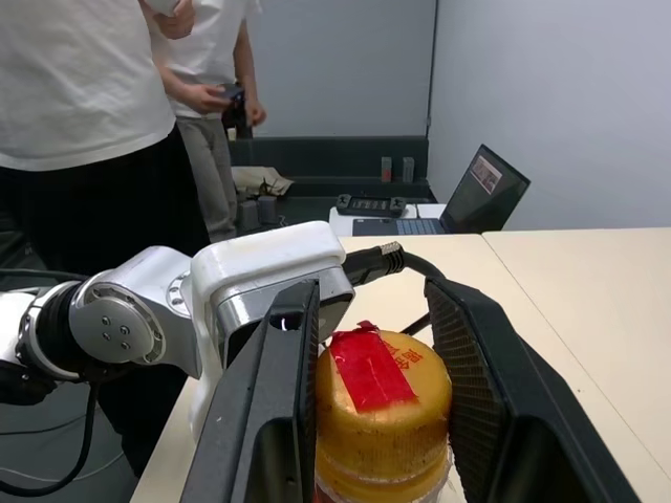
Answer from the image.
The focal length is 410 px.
Q1. camera to the red strip distance pls
No need to be exact.
A1. Roughly 0.08 m from the viewpoint.

Q2. Can you estimate how wide the red strip actually is? No need to be exact.
A2. About 0.01 m across.

